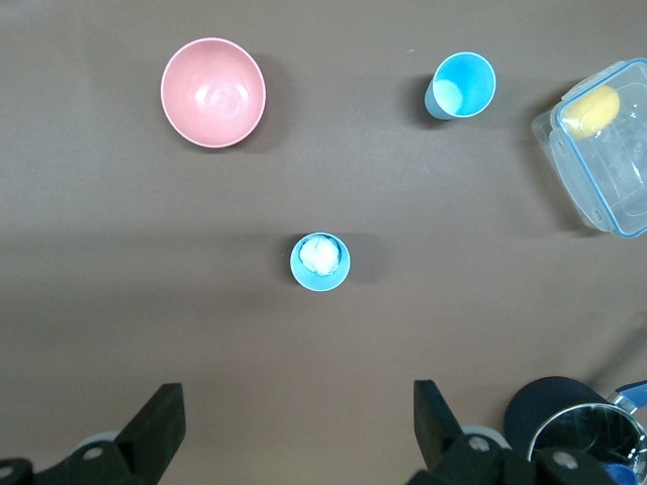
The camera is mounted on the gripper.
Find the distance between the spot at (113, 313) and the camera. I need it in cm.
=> approx. 59.3 cm
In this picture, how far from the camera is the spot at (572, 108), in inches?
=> approx. 19.3 in
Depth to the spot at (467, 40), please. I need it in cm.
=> approx. 53.7 cm
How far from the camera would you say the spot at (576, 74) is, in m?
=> approx. 0.544 m
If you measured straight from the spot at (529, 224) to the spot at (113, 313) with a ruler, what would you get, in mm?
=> approx. 639 mm
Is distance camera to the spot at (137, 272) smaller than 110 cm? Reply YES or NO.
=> YES
